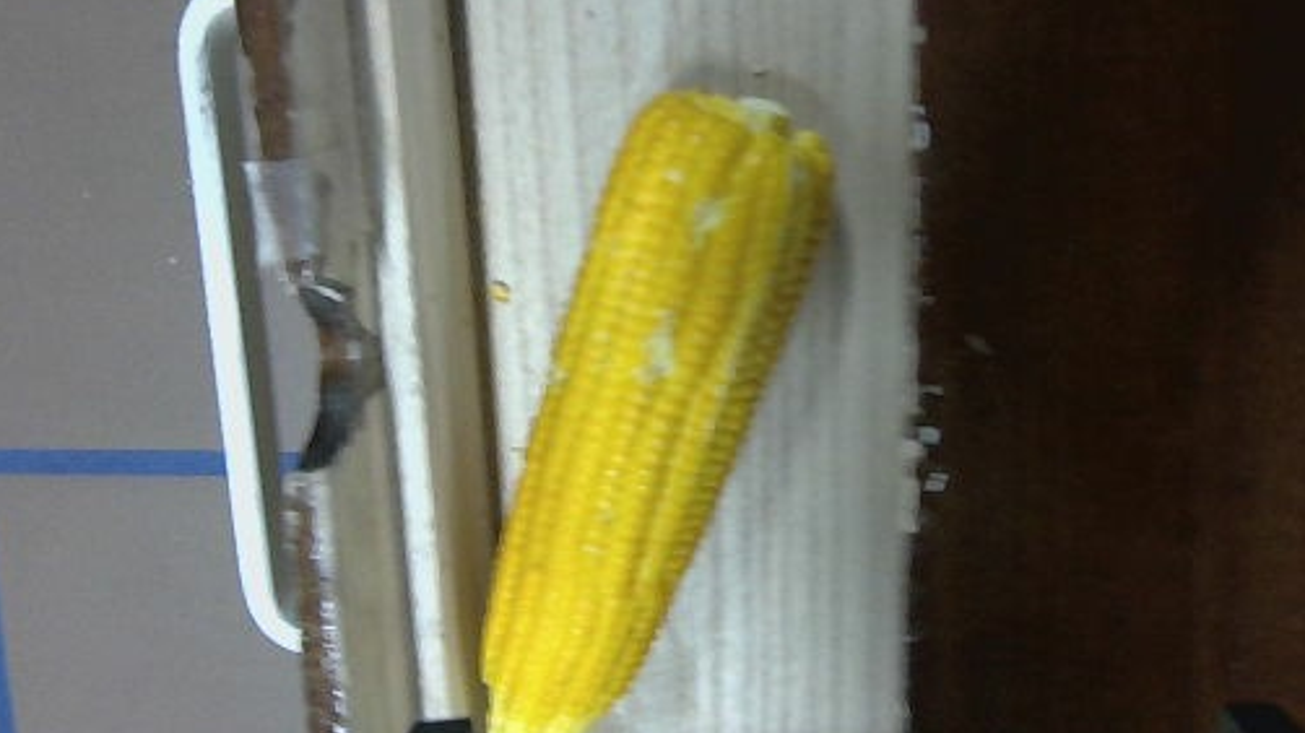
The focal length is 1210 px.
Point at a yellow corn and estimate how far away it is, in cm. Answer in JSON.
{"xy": [710, 230], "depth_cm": 25.6}
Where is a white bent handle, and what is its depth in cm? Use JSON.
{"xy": [206, 48], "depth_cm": 27.3}
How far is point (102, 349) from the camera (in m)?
0.448
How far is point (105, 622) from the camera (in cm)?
47.0
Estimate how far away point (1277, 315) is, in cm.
21.0
